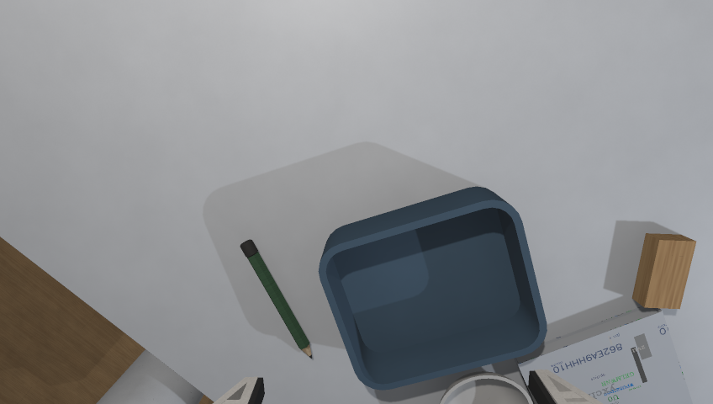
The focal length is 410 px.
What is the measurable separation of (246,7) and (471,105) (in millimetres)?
175

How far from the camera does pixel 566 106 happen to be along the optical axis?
29.6 centimetres

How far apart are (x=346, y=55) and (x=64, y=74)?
0.21m

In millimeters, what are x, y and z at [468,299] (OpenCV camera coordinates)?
(92, 80, 333)

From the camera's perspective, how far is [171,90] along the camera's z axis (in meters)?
0.30

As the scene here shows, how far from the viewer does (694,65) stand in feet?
0.94

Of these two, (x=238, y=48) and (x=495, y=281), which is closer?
(x=238, y=48)

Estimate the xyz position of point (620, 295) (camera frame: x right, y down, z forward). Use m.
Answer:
(0.215, 0.076, 0.330)

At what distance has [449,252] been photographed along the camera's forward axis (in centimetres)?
32.3

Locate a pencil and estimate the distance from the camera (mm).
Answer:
(276, 295), 330 mm

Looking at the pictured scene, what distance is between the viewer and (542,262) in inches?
12.82

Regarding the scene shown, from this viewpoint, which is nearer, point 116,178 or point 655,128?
point 655,128

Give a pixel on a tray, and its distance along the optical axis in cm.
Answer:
(433, 289), 33.2 cm

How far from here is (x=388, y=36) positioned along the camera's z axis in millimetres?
289

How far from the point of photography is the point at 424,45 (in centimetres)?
28.9

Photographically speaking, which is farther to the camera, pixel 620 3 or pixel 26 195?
pixel 26 195

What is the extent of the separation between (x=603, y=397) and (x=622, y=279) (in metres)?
0.10

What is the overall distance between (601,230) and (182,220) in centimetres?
33.3

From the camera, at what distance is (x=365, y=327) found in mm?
343

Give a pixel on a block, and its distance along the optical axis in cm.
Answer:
(663, 270), 30.7 cm
